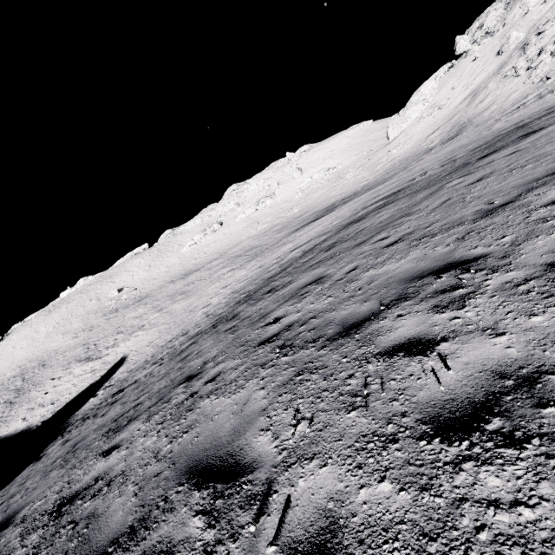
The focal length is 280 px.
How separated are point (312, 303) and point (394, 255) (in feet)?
6.94

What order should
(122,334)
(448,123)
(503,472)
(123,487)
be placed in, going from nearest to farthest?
(503,472), (123,487), (122,334), (448,123)

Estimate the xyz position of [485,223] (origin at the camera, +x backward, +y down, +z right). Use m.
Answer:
(-5.16, -1.01, 3.86)

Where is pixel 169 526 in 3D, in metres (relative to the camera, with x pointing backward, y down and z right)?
(-2.49, 2.24, -0.97)

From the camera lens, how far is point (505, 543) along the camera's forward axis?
1333mm

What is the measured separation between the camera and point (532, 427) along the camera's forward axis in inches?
68.6

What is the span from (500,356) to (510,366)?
13cm

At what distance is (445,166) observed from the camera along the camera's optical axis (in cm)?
1653

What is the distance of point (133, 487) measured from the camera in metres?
3.54

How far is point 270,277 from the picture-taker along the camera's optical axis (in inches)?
621

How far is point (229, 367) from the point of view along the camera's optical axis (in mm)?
5590

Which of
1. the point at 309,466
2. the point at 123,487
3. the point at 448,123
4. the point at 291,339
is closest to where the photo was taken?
the point at 309,466

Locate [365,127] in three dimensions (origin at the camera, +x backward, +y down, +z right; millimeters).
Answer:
(-73125, -39419, 23194)

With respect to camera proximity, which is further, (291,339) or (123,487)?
(291,339)

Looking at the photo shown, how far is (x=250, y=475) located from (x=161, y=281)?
62968 millimetres

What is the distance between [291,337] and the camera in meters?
5.14

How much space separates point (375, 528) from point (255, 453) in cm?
137

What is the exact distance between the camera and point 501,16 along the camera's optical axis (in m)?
45.2

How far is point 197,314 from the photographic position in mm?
26000

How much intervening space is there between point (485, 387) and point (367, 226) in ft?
35.2

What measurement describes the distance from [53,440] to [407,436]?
71.7ft

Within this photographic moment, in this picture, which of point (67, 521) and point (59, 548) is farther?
point (67, 521)

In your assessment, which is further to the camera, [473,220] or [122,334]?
[122,334]
